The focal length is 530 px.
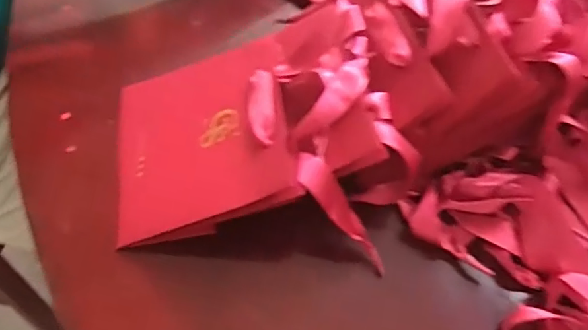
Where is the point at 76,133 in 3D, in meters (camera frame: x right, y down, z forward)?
(-0.174, -0.025, 0.420)

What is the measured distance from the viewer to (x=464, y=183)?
0.381m

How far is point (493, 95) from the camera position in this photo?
0.352 m

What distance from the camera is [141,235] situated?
367 mm

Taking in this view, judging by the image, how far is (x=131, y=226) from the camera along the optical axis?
373mm

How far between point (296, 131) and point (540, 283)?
200mm

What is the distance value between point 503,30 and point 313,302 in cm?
23.0

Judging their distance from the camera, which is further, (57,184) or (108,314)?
(57,184)

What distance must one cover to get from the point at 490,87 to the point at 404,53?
62 mm

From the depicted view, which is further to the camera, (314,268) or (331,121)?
(314,268)

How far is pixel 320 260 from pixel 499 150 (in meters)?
0.163

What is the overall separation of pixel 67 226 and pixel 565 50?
367mm

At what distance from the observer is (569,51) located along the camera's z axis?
0.357 meters

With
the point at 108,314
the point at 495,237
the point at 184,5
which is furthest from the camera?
the point at 184,5

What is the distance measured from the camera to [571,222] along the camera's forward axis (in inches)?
14.70

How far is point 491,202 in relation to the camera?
37.6 cm

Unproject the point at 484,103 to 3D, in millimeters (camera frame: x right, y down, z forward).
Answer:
(129, -41, 356)

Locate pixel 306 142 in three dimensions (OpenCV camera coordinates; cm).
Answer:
(0.8, -1.5, 35.5)

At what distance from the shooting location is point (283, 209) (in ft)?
1.352

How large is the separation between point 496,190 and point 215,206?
0.198 metres

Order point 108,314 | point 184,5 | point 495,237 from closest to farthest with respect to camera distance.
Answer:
1. point 108,314
2. point 495,237
3. point 184,5

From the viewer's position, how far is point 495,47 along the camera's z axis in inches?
13.70

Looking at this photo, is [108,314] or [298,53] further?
[298,53]
